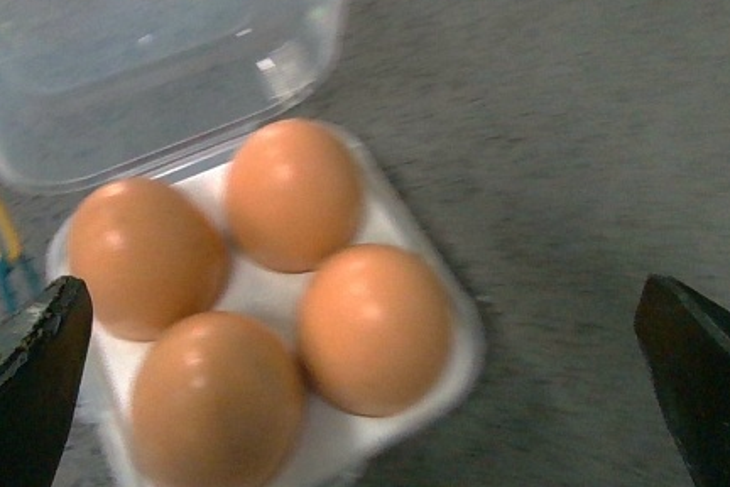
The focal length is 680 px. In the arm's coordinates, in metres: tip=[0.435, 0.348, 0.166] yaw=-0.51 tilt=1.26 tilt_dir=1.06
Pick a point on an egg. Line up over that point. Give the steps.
Egg: at (218, 386)
Spot straight below the gripper: (320, 471)
Gap right in the image ≈ -0.024 m
Gap up in the image ≈ 0.010 m
Image right, in the arm's axes = (cos(yaw), sin(yaw)) = (cos(-0.51), sin(-0.51)) = (0.873, -0.488)
Image up, in the arm's axes = (-sin(yaw), cos(yaw)) = (0.488, 0.873)
Move = gap right × image right + gap up × image up = -0.024 × (0.873, -0.488) + 0.010 × (0.488, 0.873) = (-0.016, 0.020) m
Target = tip + move = (0.435, 0.348) + (-0.016, 0.020) = (0.419, 0.368) m
Distance to move = √((-0.016)² + 0.020²) = 0.026 m
Already lined up (within 0.02 m)? 0.026 ≥ 0.02, so no
